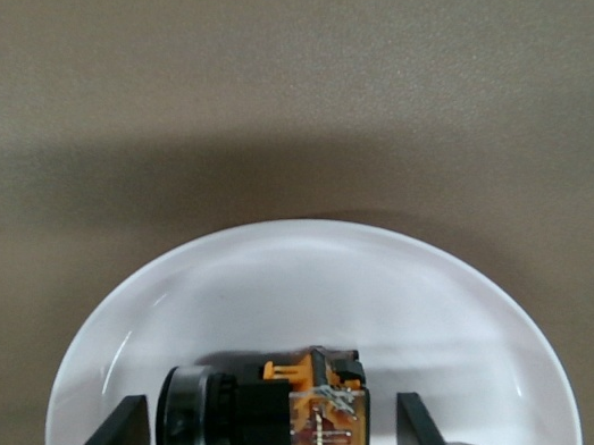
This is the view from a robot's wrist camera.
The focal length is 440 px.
1. Looking at the image, how far left or right of the fingertips is the plate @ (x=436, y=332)? [cm] Tell me briefly.
Just about 5.8 cm right.
2. What's the distance to the plate from the camera position? [cm] Tell me briefly.
Depth: 15.2 cm.
3. How far above or below the gripper's pointing line does the plate sit in the in-hand camera? [cm] Tell me briefly.
Looks like 3.0 cm up.
